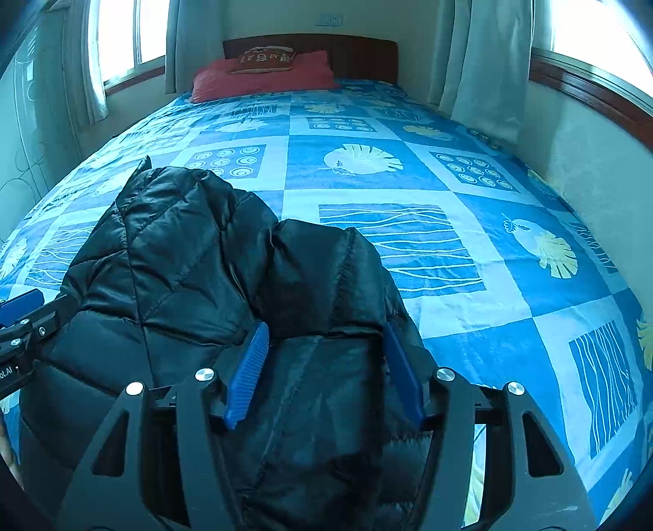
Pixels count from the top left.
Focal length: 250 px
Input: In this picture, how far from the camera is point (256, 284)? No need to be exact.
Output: Point (256, 284) sits about 13cm away.
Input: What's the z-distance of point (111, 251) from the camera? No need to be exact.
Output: It's about 11cm away.
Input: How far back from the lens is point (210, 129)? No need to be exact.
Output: Depth: 55cm.
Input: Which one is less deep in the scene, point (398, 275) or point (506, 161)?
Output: Point (398, 275) is closer to the camera.
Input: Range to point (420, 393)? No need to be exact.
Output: 6cm, roughly.
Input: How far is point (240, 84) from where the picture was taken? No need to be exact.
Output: Approximately 97cm.
